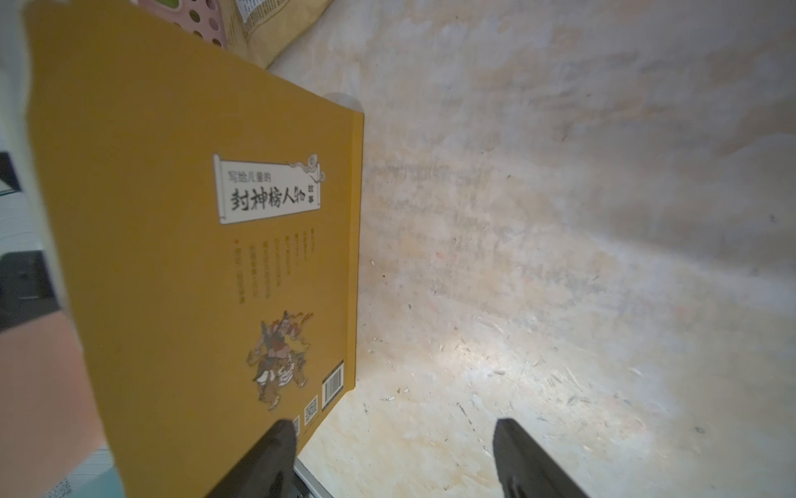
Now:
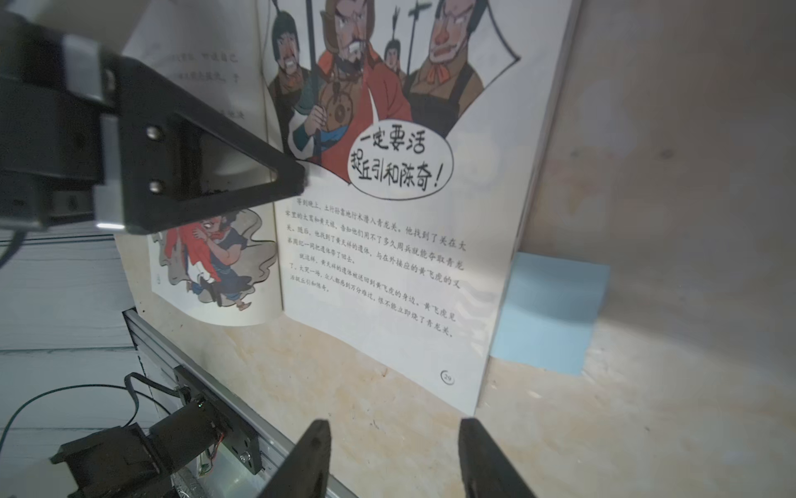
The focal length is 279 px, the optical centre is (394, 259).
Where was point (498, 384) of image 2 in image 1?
out of view
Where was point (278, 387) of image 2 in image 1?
[338, 458]
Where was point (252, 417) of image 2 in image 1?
[305, 472]
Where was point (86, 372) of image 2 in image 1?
hidden
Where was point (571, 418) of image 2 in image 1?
out of view
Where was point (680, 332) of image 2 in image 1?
out of view
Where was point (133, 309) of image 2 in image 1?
hidden
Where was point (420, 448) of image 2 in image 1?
out of view
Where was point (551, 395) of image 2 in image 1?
out of view
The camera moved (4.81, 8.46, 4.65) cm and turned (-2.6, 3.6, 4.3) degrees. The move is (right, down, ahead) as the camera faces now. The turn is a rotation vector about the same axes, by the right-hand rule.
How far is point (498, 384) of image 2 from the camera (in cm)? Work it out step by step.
Same point in image 1: out of view, so can't triangulate
Estimated depth: about 14.6 cm
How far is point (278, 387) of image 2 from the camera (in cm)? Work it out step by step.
Same point in image 1: (338, 458)
Lens distortion: small, but non-square pixels can throw off triangulation
Estimated depth: about 28.1 cm
